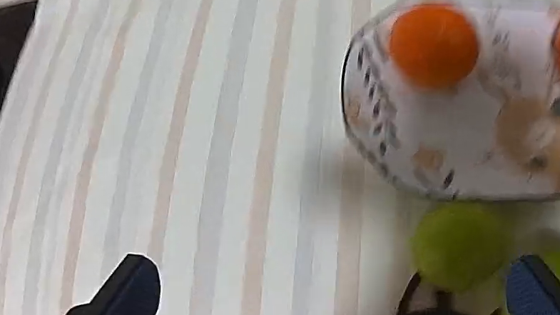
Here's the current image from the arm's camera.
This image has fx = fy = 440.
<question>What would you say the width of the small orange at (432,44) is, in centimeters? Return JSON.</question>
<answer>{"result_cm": 6.2}</answer>
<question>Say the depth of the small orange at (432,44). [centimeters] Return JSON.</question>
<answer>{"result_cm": 28.0}</answer>
